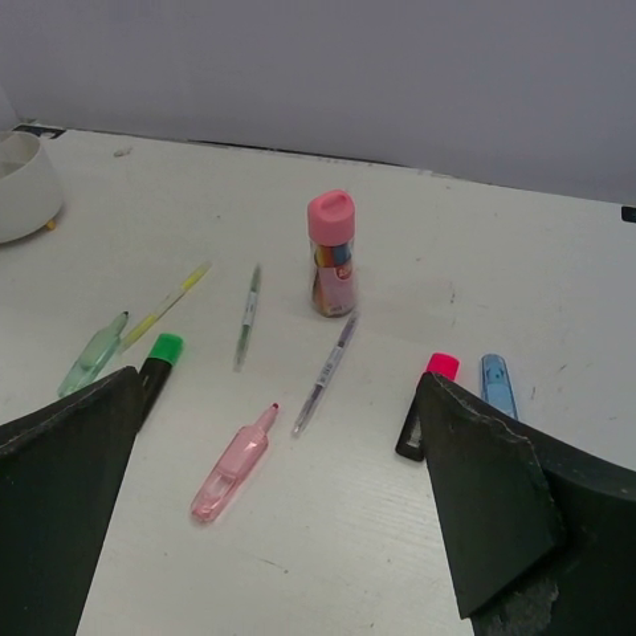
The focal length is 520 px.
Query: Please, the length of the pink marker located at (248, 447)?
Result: 11.5 centimetres
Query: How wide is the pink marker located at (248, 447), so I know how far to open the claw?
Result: 2.6 centimetres
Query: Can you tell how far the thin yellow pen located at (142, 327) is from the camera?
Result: 54.0 centimetres
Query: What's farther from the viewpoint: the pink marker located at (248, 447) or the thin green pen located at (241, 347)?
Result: the thin green pen
